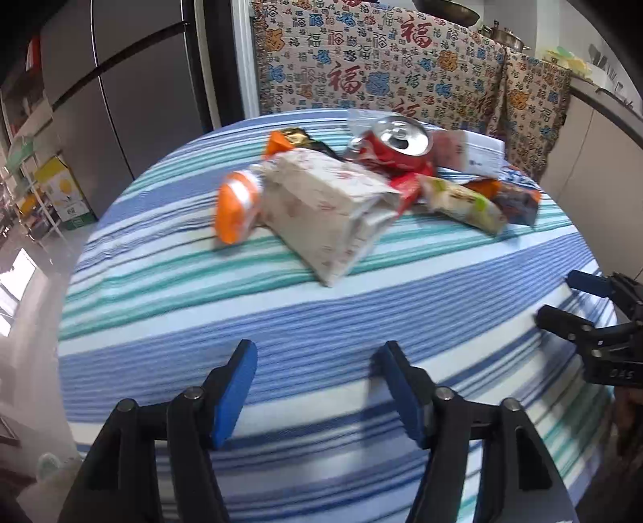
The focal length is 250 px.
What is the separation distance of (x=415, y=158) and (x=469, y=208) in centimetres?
6.1

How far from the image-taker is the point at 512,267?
0.16m

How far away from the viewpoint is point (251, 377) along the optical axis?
0.10 meters

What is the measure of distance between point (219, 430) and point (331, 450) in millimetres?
58

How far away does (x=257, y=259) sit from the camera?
162 millimetres

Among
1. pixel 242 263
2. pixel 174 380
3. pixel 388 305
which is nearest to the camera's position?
pixel 174 380

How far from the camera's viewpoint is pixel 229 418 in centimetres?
7.3

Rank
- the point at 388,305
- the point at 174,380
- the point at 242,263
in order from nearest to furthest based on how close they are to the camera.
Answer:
1. the point at 174,380
2. the point at 388,305
3. the point at 242,263

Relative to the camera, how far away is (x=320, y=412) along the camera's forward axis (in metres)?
0.10

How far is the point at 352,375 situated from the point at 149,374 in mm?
115

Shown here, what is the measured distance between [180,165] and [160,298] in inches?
8.47

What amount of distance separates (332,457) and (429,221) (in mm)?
183

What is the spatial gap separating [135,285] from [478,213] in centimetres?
28.1

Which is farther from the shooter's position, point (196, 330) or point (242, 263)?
point (242, 263)

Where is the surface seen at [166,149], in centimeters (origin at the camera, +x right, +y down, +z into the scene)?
(-58.0, -49.9, 73.1)

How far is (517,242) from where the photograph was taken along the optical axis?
0.18 m

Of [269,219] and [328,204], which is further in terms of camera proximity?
[269,219]

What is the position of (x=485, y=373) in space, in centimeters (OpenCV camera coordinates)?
(9.9, 5.6, 11.0)

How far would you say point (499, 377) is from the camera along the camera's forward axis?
0.11 meters

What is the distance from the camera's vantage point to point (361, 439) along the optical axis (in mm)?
96

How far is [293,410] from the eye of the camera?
10.5 cm

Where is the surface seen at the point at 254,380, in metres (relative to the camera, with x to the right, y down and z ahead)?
(-0.031, 0.052, 0.114)
